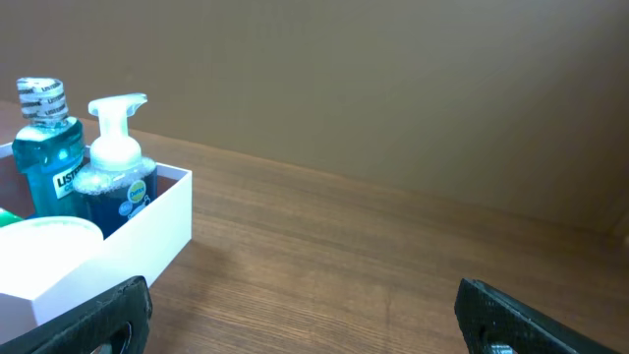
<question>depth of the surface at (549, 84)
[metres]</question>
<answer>0.52 m</answer>
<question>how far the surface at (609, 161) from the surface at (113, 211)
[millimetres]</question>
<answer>765 mm</answer>
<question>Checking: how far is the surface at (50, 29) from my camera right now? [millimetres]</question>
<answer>599 mm</answer>
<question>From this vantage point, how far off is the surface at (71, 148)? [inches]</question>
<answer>12 in</answer>
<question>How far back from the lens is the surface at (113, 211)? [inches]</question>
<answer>12 in</answer>
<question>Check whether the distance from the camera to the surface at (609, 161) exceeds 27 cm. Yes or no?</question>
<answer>Yes</answer>
